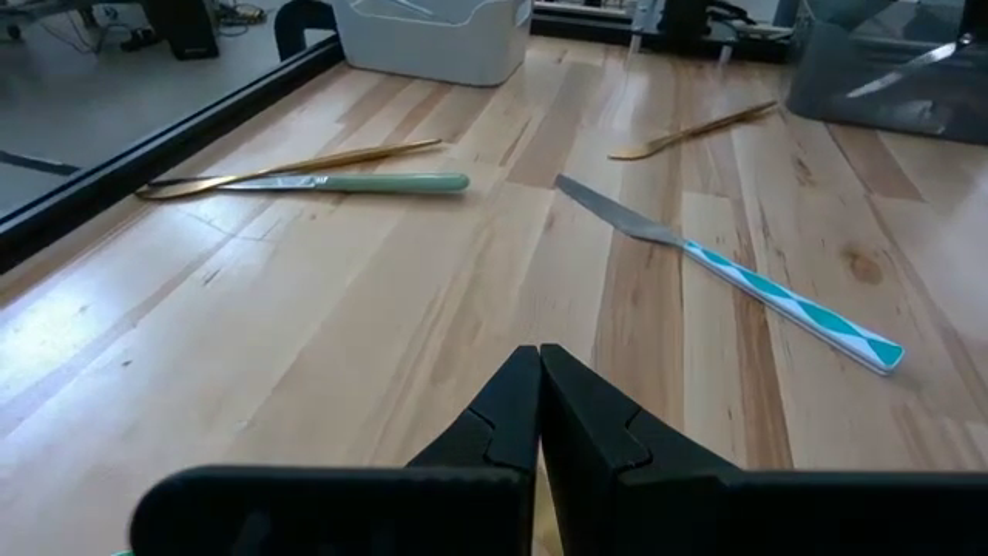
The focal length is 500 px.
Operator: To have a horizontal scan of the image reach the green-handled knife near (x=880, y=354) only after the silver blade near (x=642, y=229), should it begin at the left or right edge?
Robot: Left.
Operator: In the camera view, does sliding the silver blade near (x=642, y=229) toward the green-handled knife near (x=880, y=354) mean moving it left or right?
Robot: Right.
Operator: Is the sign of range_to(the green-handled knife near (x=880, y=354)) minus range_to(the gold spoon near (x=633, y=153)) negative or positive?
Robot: Negative.
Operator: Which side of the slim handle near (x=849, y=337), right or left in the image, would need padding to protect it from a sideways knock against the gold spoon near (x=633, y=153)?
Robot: Left.
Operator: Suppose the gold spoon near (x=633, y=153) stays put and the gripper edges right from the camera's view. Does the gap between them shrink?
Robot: Yes.
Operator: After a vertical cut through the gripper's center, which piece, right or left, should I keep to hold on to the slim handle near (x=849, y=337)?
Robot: Right.
